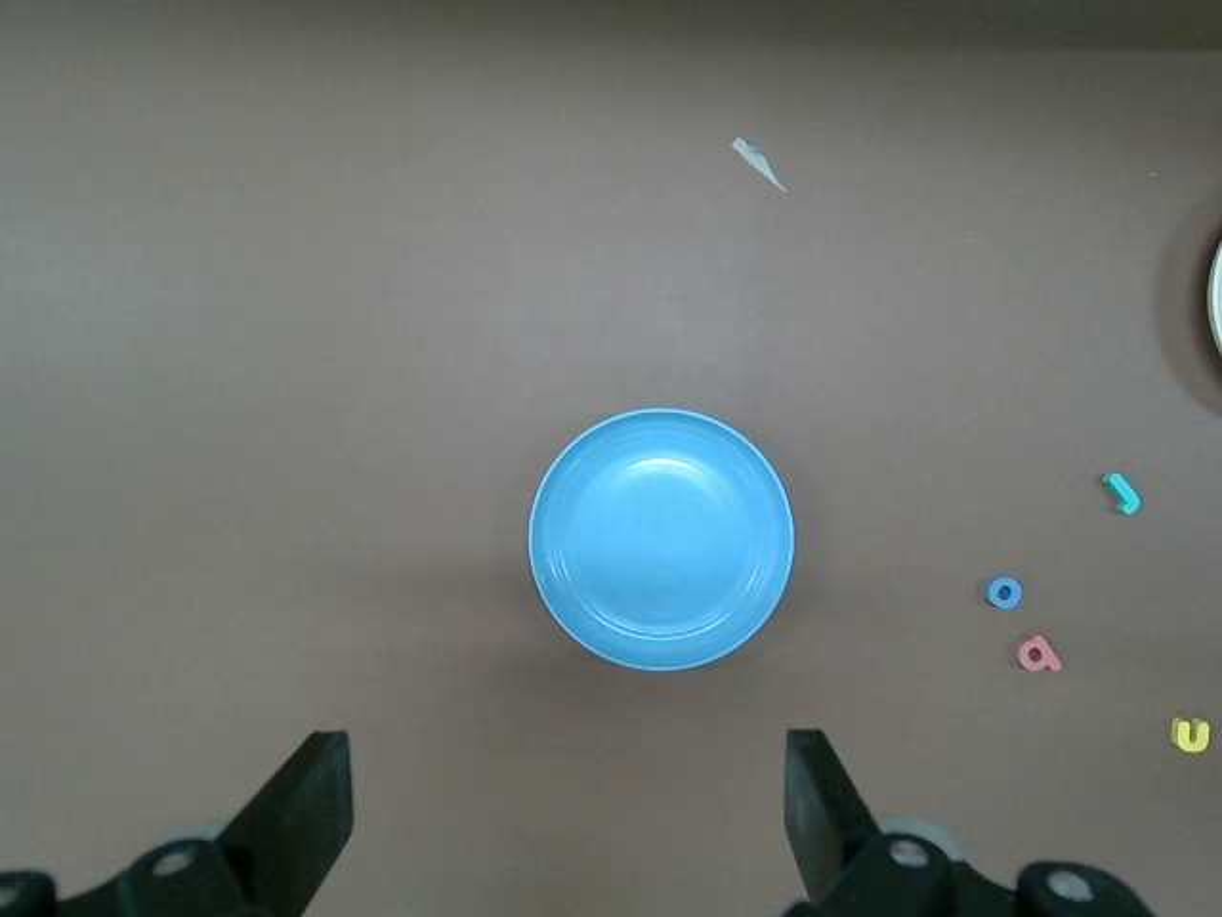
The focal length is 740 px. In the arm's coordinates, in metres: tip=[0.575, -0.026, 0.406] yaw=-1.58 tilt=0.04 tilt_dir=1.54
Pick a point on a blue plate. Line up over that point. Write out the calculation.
Blue plate: pixel (659, 516)
Where the gripper would land: (628, 502)
Offset right in the image: about 0.024 m
Offset up in the image: about -0.012 m
Image right, in the arm's axes = (cos(yaw), sin(yaw)) = (cos(-1.58), sin(-1.58)) = (-0.009, -1.000)
Image up, in the arm's axes = (-sin(yaw), cos(yaw)) = (1.000, -0.009)
Move = offset right * image right + offset up * image up = 0.024 * (-0.009, -1.000) + (-0.012) * (1.000, -0.009) = (-0.012, -0.024) m
New position = tip + move = (0.575, -0.026) + (-0.012, -0.024) = (0.563, -0.050) m
Length of the move = sqrt((-0.012)^2 + (-0.024)^2) = 0.027 m
Already lined up (within 0.02 m)? 0.027 >= 0.02, so no
